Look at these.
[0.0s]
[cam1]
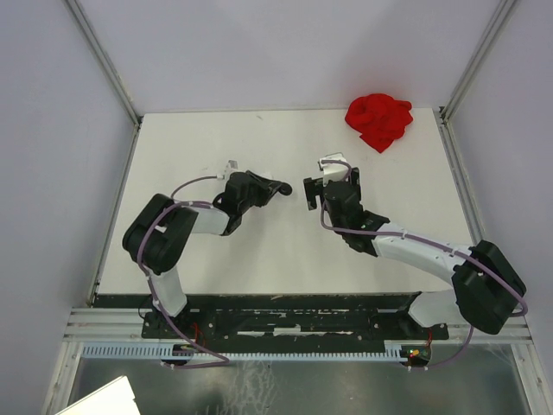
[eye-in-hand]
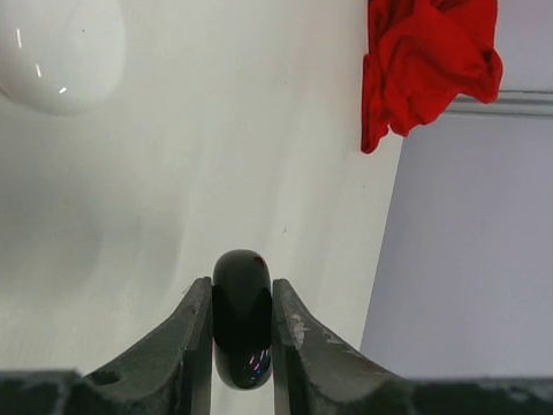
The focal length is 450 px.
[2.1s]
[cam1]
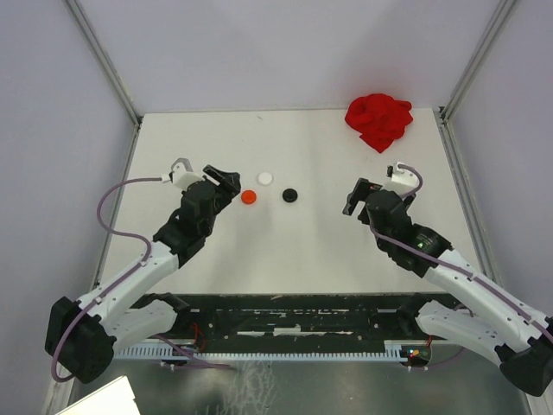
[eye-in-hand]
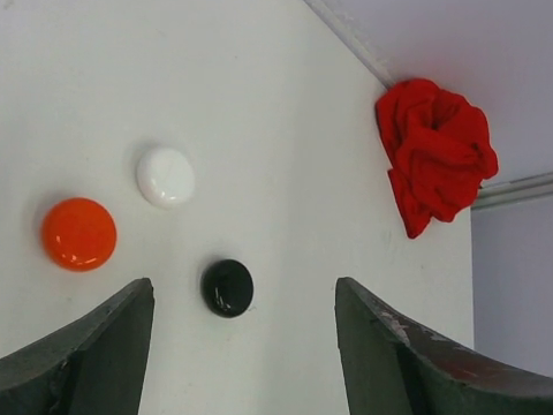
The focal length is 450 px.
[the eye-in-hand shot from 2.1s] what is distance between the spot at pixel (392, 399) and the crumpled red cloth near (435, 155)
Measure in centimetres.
55.4cm.
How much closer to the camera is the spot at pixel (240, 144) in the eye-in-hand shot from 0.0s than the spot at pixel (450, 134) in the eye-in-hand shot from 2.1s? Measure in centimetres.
35.2cm.
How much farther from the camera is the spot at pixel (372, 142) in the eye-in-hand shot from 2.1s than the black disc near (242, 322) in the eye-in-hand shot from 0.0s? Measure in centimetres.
48.9cm.
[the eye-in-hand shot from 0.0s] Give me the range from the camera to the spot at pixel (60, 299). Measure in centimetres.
15.8cm.
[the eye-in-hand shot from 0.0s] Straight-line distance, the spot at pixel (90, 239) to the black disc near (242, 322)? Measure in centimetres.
7.2cm.
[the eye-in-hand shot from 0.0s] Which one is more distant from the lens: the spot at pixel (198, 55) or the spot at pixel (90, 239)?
The spot at pixel (198, 55).
